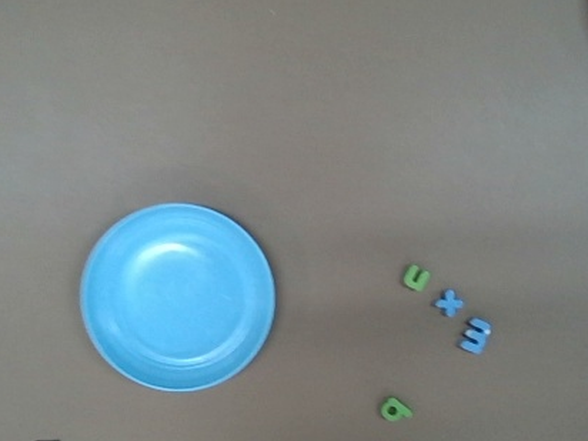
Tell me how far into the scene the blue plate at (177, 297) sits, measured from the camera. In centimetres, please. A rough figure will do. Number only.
59
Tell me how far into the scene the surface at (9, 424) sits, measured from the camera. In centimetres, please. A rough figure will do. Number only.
58
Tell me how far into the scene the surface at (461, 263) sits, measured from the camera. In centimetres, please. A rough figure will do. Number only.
62
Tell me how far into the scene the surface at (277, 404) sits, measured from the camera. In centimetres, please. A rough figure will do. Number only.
61
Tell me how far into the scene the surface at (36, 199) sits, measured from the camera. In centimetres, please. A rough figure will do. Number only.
57
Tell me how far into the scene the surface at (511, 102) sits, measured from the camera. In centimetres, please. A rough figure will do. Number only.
62
